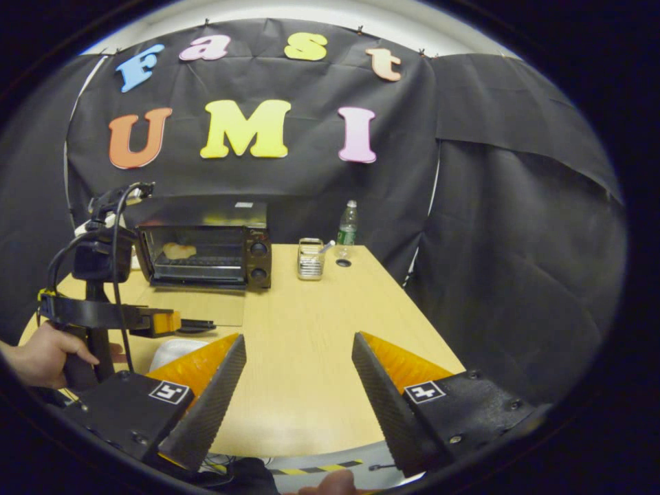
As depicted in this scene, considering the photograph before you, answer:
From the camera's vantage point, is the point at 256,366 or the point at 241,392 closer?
the point at 241,392

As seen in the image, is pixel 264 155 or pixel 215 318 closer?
pixel 215 318

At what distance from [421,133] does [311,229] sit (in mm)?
761

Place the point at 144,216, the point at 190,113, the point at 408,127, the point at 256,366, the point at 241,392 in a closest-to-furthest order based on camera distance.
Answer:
1. the point at 241,392
2. the point at 256,366
3. the point at 190,113
4. the point at 144,216
5. the point at 408,127

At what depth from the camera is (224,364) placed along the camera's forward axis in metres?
0.095

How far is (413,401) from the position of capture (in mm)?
62

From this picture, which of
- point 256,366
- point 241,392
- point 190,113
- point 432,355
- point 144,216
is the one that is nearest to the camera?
point 241,392

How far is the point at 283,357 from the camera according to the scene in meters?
0.368

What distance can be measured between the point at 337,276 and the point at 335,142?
608mm

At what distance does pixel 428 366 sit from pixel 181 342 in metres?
0.445

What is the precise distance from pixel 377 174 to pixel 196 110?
837 mm

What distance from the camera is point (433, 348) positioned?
0.418 m

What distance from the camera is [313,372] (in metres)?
0.342

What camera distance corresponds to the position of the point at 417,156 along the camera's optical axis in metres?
0.900

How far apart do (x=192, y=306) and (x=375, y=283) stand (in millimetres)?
522

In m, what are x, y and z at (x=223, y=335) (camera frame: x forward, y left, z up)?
(0.385, 0.217, -0.211)

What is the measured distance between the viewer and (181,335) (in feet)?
1.141

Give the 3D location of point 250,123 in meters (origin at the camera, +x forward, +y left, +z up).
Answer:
(0.704, 0.293, 0.569)

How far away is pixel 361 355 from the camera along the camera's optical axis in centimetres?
12.5

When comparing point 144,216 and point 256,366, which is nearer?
point 256,366

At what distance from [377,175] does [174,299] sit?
36.16 inches

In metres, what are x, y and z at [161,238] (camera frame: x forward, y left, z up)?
(0.440, 0.426, 0.031)

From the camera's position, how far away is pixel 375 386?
93 millimetres
